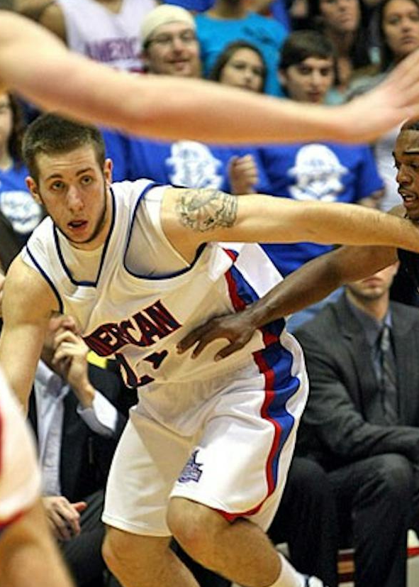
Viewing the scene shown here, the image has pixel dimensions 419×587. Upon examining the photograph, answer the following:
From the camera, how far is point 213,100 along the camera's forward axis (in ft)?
21.0

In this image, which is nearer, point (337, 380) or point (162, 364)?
point (162, 364)

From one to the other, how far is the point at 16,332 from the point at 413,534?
640 cm

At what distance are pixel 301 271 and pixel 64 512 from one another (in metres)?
2.80

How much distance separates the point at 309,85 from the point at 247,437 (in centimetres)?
659

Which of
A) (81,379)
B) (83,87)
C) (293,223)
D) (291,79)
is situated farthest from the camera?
(291,79)

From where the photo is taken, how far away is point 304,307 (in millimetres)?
11167

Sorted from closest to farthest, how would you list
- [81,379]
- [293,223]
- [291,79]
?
[293,223]
[81,379]
[291,79]

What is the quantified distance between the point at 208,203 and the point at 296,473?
426 centimetres

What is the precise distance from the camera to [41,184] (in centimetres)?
1099

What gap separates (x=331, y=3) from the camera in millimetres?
19603

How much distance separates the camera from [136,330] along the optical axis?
11162mm

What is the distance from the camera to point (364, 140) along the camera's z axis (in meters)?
6.57

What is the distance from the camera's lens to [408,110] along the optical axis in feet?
22.0

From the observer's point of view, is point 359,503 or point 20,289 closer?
point 20,289

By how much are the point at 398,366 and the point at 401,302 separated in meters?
2.20

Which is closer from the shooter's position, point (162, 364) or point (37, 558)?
point (37, 558)

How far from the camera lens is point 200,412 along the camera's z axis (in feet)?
38.4

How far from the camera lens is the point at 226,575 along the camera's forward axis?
1141cm

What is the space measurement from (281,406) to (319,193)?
564 cm

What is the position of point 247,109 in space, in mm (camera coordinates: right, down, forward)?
(72, -354, 6380)

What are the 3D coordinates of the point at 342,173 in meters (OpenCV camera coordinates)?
(0.70, -0.63, 17.31)

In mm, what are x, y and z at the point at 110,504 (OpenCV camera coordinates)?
(-354, 751, 11787)
